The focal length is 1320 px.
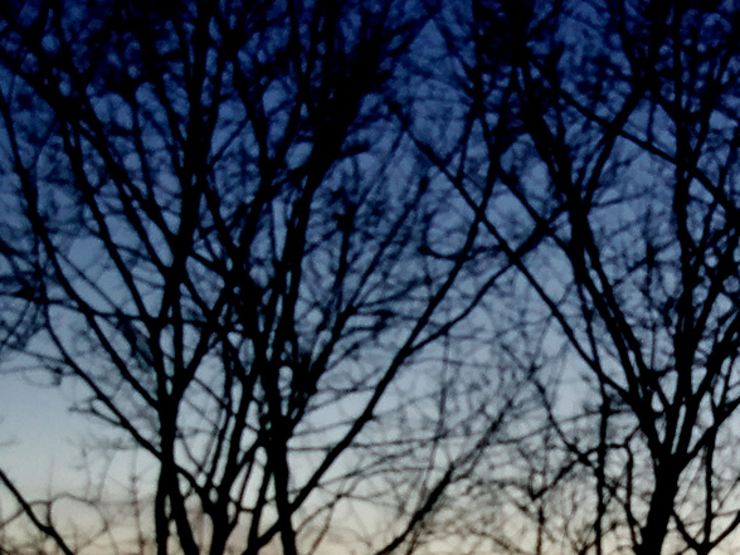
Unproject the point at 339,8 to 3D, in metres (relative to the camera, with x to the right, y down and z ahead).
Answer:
(-0.18, -1.78, 8.90)

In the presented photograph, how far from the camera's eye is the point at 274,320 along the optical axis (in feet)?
28.1

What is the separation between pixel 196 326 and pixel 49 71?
1.86m

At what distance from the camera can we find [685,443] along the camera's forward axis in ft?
26.7

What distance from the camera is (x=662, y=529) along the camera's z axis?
7.99 metres

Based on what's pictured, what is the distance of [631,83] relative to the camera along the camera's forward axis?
8.53 m

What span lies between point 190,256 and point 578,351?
8.17 feet

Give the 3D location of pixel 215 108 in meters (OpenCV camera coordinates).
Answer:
(-0.94, -1.09, 8.84)

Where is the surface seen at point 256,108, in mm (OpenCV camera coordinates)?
(-694, -1094, 8857)

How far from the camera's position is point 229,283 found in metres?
8.55

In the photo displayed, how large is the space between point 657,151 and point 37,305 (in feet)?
13.1

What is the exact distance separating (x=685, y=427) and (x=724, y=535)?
709 millimetres

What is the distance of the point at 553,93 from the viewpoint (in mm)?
8670

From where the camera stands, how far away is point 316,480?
8391 mm

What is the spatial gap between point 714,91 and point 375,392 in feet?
9.62

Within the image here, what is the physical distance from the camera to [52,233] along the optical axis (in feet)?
29.1

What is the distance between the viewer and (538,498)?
834 centimetres
